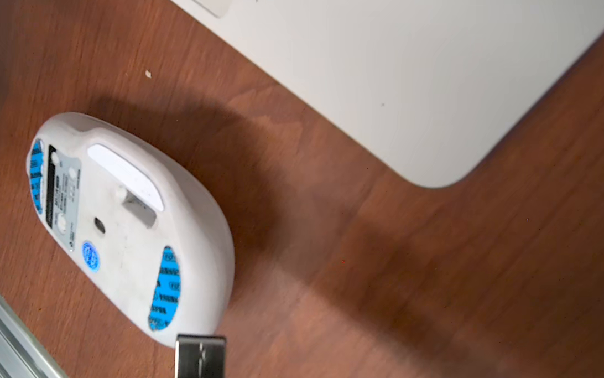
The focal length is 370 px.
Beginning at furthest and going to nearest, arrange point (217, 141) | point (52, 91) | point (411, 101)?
point (52, 91) > point (217, 141) > point (411, 101)

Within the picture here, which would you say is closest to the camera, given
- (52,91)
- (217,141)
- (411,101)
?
(411,101)

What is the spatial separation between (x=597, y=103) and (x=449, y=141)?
0.033m

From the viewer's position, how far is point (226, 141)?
0.465ft

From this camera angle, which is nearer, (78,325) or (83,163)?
(83,163)

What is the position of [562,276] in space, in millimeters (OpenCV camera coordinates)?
(66, 23, 121)

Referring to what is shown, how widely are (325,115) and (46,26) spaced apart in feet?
0.479

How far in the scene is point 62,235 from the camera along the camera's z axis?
13.8 cm

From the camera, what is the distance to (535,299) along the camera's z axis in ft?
0.403

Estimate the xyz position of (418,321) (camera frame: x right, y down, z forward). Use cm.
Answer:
(3.5, 4.0, 13.1)

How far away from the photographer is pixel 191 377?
0.279 ft

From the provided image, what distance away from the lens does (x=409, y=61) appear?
0.378ft

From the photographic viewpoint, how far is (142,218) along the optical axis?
11.5 centimetres

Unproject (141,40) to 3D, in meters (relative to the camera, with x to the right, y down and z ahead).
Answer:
(-0.067, -0.058, 0.147)

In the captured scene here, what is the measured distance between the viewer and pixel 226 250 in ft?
0.385

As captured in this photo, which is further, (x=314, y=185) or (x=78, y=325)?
(x=78, y=325)

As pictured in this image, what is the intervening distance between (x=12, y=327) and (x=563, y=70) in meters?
0.277

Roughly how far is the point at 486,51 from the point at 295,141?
0.056 meters

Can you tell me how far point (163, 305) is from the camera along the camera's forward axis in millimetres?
116

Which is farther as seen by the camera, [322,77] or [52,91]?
[52,91]

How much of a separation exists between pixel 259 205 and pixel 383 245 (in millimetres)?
44

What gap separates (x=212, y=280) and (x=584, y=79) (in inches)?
4.23

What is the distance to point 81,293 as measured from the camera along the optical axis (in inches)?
6.85
